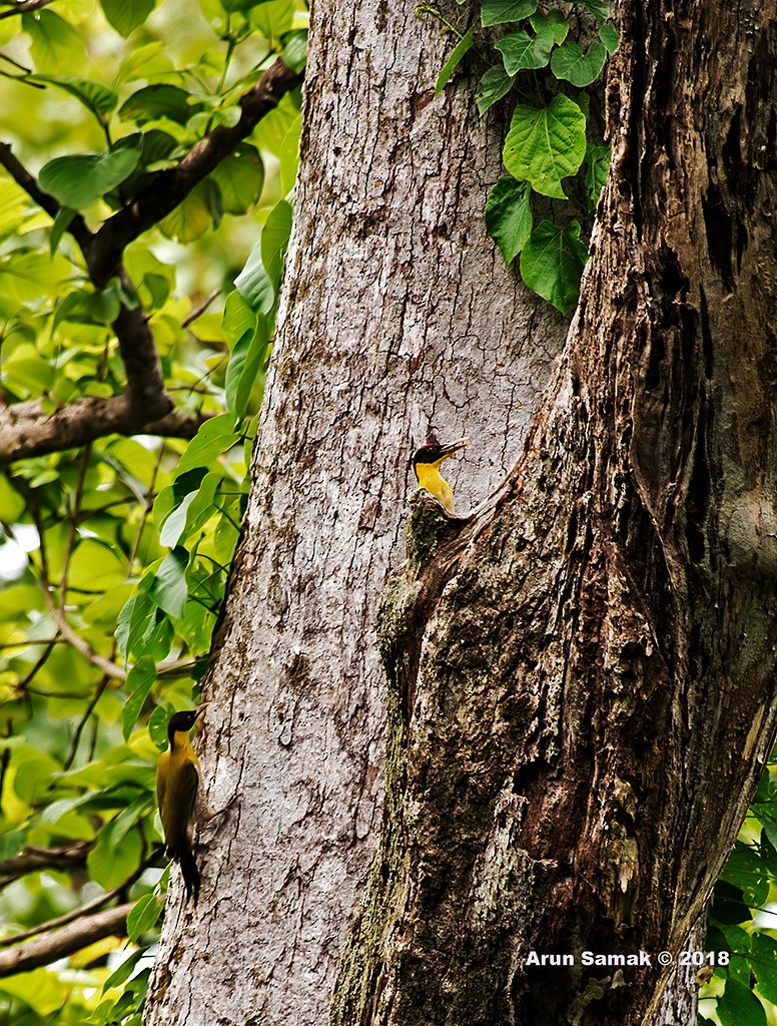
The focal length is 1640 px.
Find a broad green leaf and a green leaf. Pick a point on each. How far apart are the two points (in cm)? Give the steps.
Broad green leaf: at (87, 175), depth ≈ 312.4 cm
Green leaf: at (266, 261), depth ≈ 260.5 cm
Difference across the image ≈ 45.1 cm
Depth difference = 312.4 - 260.5 = 51.9 cm
Total distance = sqrt(difference across the image^2 + depth difference^2) = sqrt(45.1^2 + 51.9^2) = 68.8 cm
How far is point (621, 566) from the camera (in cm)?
186.9
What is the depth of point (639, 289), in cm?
183.6
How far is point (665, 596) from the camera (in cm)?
186.4
